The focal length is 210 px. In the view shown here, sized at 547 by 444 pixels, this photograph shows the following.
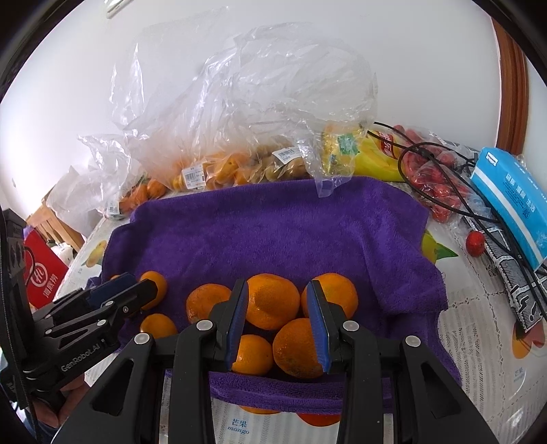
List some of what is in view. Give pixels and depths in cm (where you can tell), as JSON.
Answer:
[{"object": "red box", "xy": [41, 273]}, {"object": "purple towel", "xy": [273, 232], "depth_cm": 22.9}, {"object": "yellow bag", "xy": [369, 153], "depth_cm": 24.8}, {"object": "blue tissue pack", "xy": [513, 202]}]

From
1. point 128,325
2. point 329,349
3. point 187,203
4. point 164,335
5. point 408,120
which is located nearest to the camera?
point 329,349

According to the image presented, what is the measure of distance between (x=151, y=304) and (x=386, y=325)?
0.689 feet

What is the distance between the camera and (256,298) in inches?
5.37

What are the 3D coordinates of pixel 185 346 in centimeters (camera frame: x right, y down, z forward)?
(-3.3, 4.0, 6.2)

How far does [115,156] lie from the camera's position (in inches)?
8.80

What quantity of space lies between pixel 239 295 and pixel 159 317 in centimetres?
10.8

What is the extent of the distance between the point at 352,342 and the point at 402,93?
1.322 ft

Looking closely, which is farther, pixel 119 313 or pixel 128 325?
pixel 128 325

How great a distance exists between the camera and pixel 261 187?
0.796ft

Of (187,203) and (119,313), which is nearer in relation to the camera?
(119,313)

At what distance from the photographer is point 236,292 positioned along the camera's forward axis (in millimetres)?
102

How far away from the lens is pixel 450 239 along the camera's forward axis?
17.0 cm

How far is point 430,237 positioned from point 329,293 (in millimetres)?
138

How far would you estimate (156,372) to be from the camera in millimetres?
55

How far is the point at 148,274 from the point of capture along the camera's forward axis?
0.183m

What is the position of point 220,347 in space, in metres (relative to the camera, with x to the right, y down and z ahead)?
(-0.021, 0.042, 0.067)

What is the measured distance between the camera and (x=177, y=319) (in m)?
0.172
